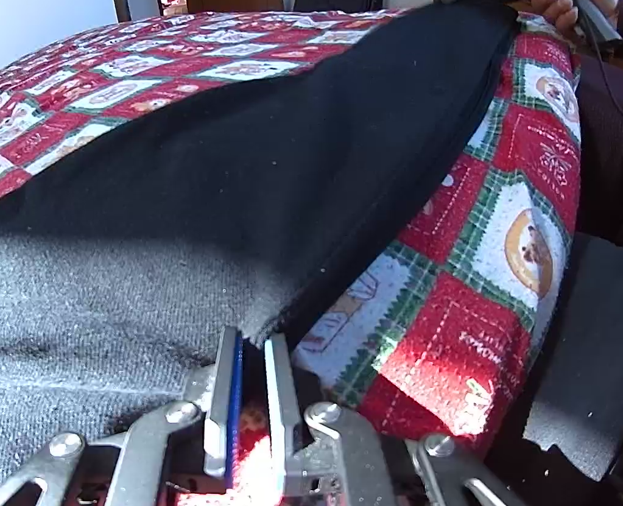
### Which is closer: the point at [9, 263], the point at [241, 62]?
The point at [9, 263]

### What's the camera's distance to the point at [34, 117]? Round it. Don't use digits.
Twelve inches

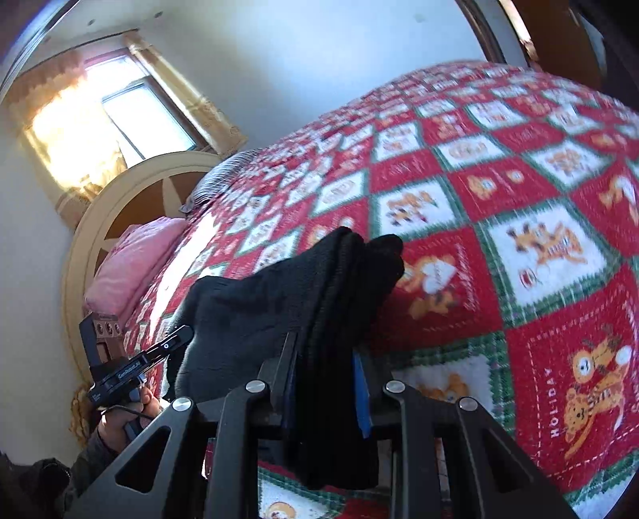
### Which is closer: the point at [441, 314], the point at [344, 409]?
The point at [344, 409]

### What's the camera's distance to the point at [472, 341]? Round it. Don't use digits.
Five inches

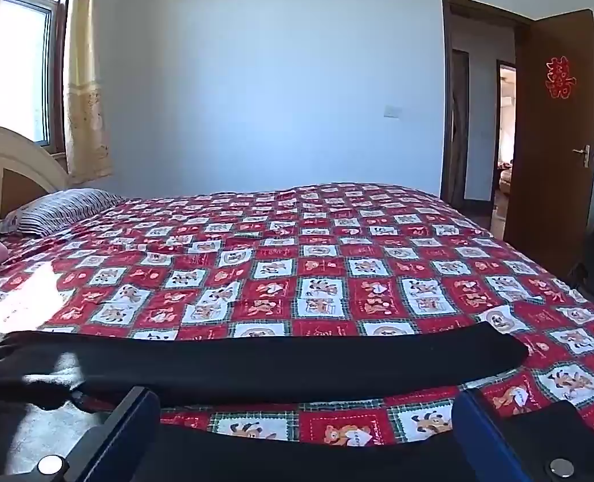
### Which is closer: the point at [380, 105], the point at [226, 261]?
The point at [226, 261]

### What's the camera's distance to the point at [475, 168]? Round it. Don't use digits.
One hundred forty-five inches

